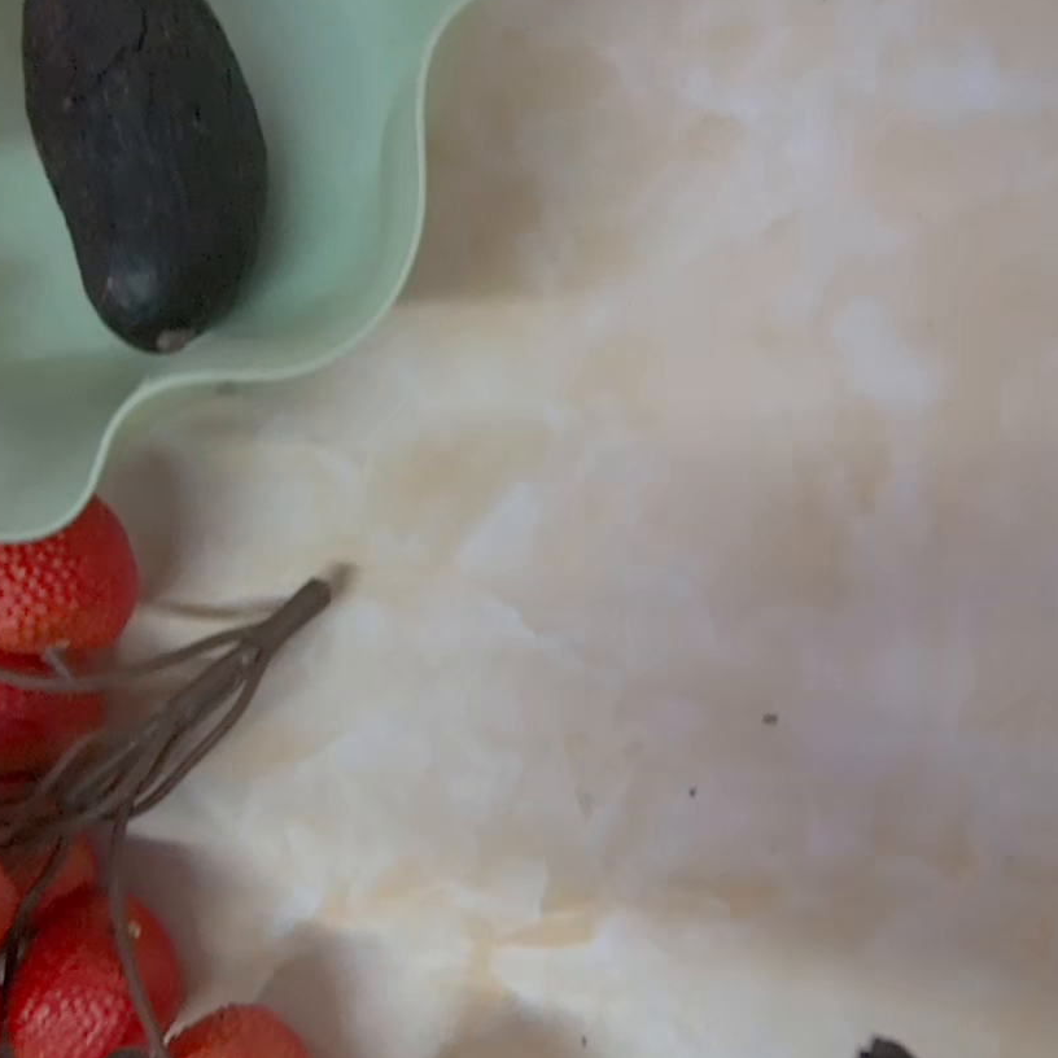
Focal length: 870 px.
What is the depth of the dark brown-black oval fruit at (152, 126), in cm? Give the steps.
Physical span ≈ 4.9 cm
Edges: (43, 164), (249, 93)
Apparent span = √((249 - 43)² + (164 - 93)²) = 218 px
Depth = focal length × physical span / apparent span = 870 × 4.9 / 218 = 19.6 cm
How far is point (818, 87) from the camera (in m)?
0.19
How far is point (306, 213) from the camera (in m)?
0.22
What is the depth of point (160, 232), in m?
0.19
